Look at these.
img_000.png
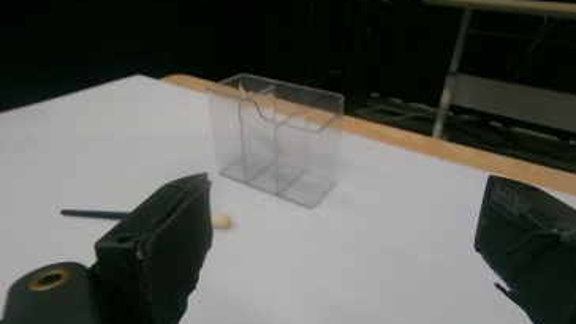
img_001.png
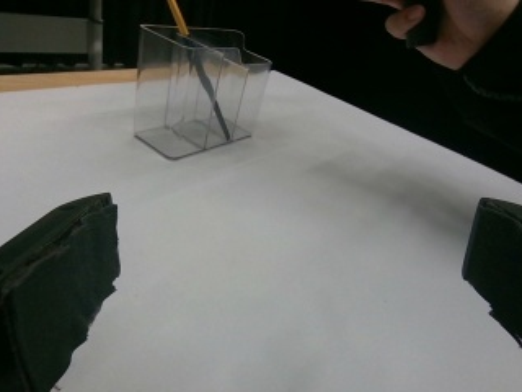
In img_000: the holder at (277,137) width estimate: 13.4 centimeters
